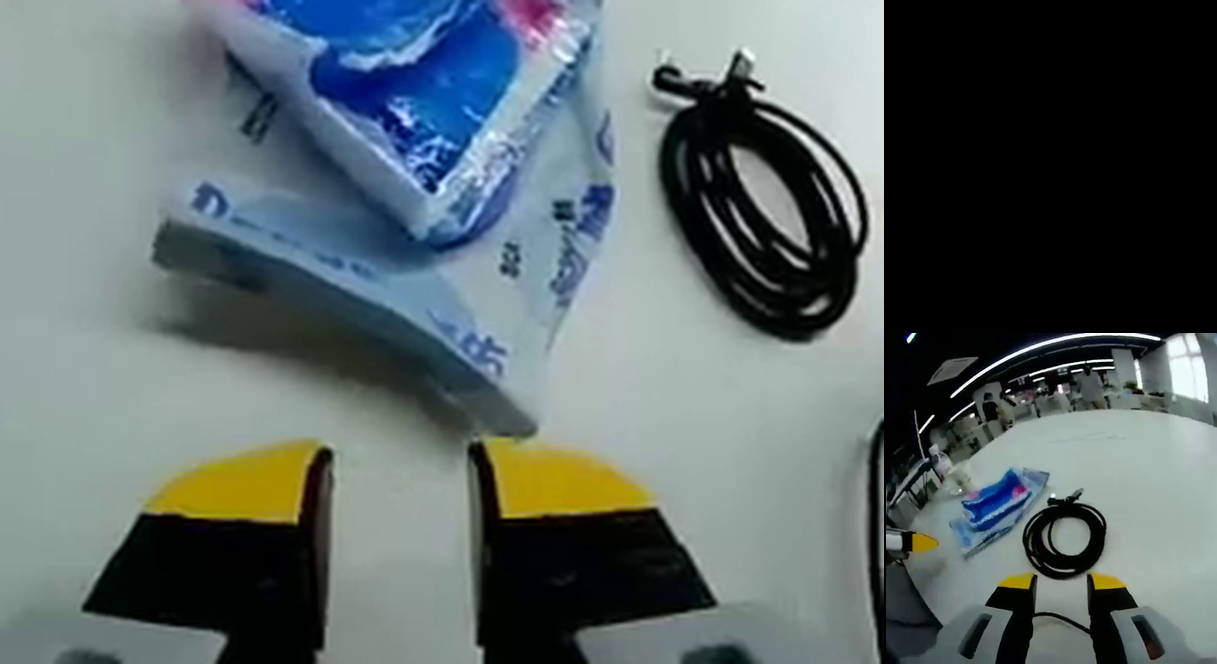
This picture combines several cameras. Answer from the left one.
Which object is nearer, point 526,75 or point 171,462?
point 171,462

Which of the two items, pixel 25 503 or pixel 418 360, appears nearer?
pixel 25 503

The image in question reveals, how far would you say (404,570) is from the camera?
174 mm

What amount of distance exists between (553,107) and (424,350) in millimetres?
115

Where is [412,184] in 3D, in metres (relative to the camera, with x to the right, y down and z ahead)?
(-0.008, -0.039, 0.188)

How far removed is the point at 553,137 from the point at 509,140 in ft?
0.09

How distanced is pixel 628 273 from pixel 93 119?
0.581 feet

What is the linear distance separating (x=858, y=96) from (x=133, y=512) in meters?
0.44

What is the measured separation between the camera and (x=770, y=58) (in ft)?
1.14

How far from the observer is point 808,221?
0.30 m

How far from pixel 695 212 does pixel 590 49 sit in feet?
0.25

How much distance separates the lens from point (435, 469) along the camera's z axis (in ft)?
0.61

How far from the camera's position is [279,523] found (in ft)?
0.31

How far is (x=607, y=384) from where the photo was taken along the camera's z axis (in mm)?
219

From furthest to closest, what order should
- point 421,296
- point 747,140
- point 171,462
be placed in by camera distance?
1. point 747,140
2. point 421,296
3. point 171,462

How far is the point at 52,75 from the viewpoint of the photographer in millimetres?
178

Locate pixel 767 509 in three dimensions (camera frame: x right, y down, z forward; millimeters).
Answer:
(110, 67, 225)

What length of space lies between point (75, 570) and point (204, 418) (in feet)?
0.16

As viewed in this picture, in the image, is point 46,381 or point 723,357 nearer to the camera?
point 46,381

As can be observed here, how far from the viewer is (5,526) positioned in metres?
0.14

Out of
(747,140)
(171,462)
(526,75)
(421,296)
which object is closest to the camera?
(171,462)

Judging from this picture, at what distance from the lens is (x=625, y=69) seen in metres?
0.28

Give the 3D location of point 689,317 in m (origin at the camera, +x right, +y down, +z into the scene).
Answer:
(0.087, -0.002, 0.244)
